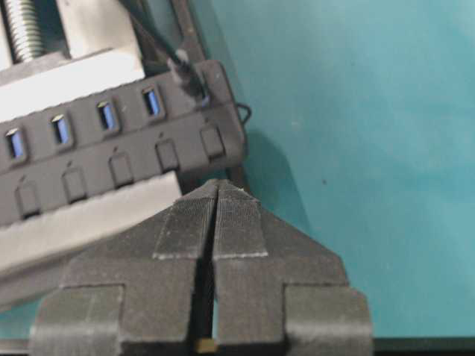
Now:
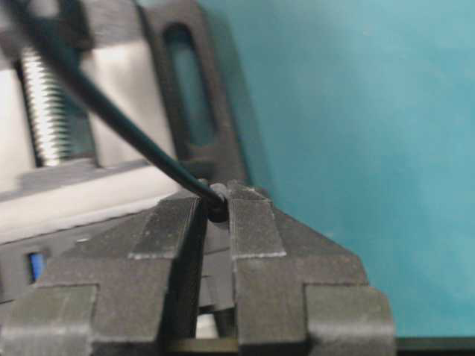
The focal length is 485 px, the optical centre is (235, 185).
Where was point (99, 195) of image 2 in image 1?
[69, 80]
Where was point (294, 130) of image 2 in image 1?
[256, 35]
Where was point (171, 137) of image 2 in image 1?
[137, 38]
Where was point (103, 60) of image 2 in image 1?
out of view
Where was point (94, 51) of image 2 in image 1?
out of view
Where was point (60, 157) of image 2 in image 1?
[34, 55]
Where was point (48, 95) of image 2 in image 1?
[21, 3]
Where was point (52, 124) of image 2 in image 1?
[25, 27]
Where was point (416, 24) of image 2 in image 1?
out of view
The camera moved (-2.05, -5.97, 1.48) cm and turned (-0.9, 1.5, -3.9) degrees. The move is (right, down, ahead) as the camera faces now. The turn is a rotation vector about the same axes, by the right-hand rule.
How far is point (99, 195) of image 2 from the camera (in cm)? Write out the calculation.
In image 1: (69, 80)
Lens distortion: small
Corrected for the turn = (69, 80) rotated by (0.9, -1.5, 3.9) degrees = (62, 59)
Parallax in y = 59 - 195 = -136 px
Pixels from centre = 59 - 185 = -126 px
Depth = (focal length * move down - pixels from centre * move ahead) / parallax = (485 * (-5.97) - (-126) * 1.48) / (-136) = (-2895.45 - (-186.48)) / (-136) = -2708.97 / (-136) = 19.9 cm
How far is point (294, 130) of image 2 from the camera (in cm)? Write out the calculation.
In image 1: (256, 35)
Lens distortion: small
Corrected for the turn = (256, 35) rotated by (0.9, -1.5, 3.9) degrees = (254, 28)
Parallax in y = 28 - 130 = -102 px
Pixels from centre = 28 - 185 = -157 px
Depth = (focal length * move down - pixels from centre * move ahead) / parallax = (485 * (-5.97) - (-157) * 1.48) / (-102) = (-2895.45 - (-232.36)) / (-102) = -2663.09 / (-102) = 26.1 cm
